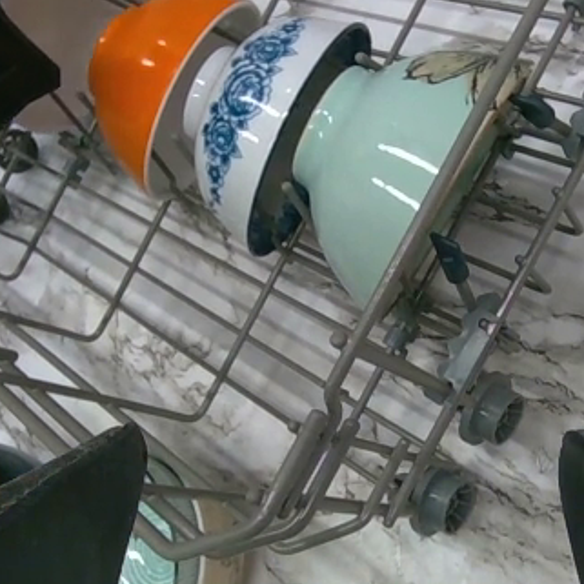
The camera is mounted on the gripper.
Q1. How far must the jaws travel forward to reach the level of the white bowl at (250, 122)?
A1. 17.8cm

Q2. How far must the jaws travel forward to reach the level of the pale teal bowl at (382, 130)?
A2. 14.2cm

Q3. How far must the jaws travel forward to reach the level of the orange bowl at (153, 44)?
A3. 25.2cm

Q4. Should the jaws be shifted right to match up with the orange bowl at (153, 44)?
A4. no

